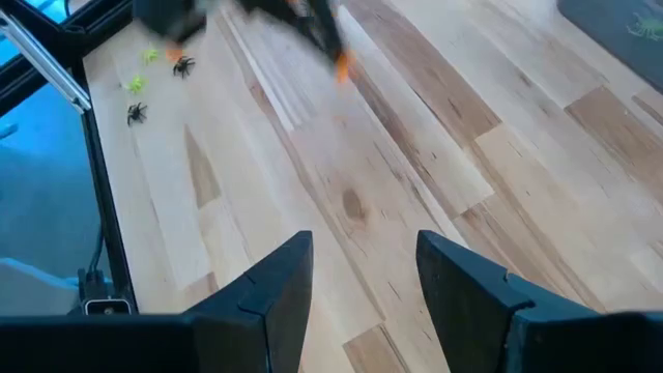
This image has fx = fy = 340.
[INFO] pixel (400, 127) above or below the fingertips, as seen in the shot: Above
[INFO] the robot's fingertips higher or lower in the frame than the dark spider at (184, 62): Lower
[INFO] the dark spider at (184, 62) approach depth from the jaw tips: 15.0 in
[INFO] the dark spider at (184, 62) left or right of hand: Left
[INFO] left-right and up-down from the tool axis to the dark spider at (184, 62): Left 8.5 in; up 2.1 in
